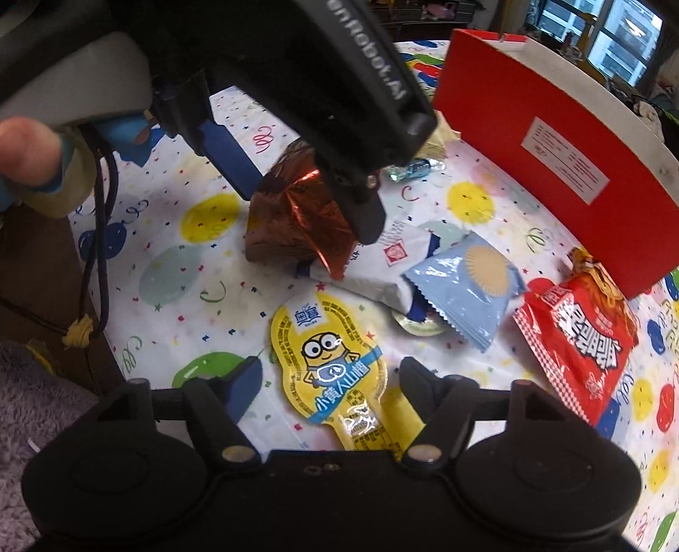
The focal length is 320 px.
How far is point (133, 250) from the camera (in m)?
0.193
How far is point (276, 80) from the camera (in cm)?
7.2
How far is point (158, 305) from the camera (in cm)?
17.6
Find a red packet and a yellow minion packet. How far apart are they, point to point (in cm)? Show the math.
Red packet: at (578, 328), depth ~ 15.8 cm
Yellow minion packet: at (333, 370), depth ~ 15.8 cm
Offset in the image plane ~ 15.9 cm
Depth offset = 15.8 - 15.8 = 0.0 cm
Distance = sqrt(offset in the image plane**2 + depth offset**2) = sqrt(15.9**2 + 0.0**2) = 15.9 cm
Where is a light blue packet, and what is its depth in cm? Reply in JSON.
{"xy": [470, 284], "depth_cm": 16.9}
